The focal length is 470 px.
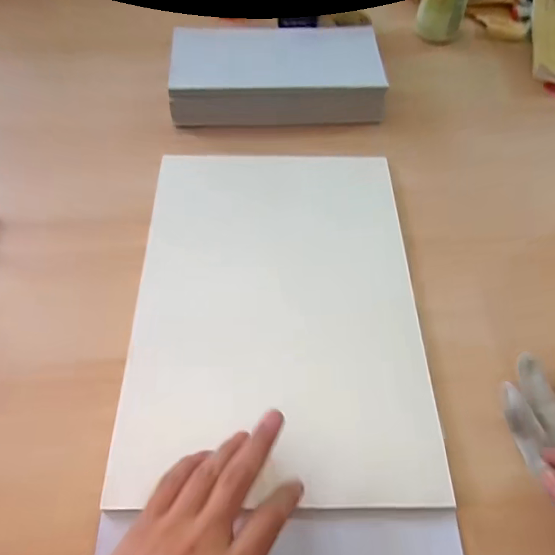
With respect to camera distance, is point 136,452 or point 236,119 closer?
point 136,452

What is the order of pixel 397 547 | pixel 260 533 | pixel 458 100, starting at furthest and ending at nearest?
pixel 458 100
pixel 397 547
pixel 260 533

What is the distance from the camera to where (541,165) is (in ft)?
2.004

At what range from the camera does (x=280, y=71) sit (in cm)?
59.6

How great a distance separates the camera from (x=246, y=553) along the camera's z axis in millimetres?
276

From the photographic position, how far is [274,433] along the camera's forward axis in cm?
33.0

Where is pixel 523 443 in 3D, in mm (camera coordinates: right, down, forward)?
(198, 134, 381)

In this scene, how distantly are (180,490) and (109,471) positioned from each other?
0.083 meters

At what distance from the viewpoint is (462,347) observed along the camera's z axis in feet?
1.402

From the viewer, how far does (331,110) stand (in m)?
0.605

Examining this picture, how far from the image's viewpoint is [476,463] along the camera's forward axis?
1.235 feet

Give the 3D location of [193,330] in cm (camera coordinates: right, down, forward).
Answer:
(-7.6, 4.8, 42.3)

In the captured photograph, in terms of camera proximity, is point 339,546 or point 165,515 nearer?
point 165,515

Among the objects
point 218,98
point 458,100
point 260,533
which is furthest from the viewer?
point 458,100

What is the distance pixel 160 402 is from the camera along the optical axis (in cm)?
39.1

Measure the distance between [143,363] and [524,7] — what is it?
74.1 centimetres

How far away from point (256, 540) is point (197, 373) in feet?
0.526

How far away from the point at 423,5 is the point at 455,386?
556 mm

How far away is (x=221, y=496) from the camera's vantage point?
0.292 meters

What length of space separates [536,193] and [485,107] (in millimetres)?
155

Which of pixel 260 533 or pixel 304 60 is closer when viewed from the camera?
pixel 260 533

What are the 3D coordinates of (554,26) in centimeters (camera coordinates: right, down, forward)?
(38.5, -34.8, 65.7)

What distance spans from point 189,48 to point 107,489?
19.96 inches
